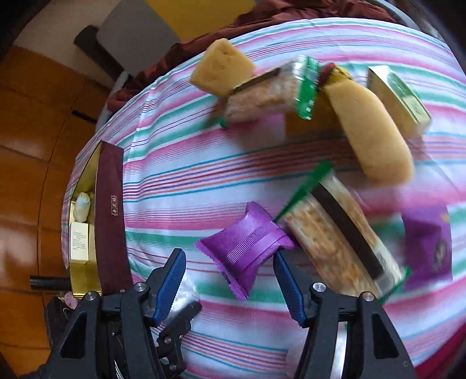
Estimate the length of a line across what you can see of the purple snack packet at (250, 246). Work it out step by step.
True span ≈ 4.9 cm
Edges: (220, 271), (277, 225)
Span in the image = √((277 - 220)² + (271 - 225)²) = 73 px
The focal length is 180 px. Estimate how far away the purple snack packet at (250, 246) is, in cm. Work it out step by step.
Depth = focal length · true span / span in the image = 180 · 4.9 / 73 = 12.1 cm
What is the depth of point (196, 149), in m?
0.20
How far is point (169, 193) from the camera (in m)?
0.20
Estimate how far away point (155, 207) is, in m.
0.21
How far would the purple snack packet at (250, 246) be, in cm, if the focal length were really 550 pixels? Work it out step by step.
Depth = focal length · true span / span in the image = 550 · 4.9 / 73 = 36.9 cm
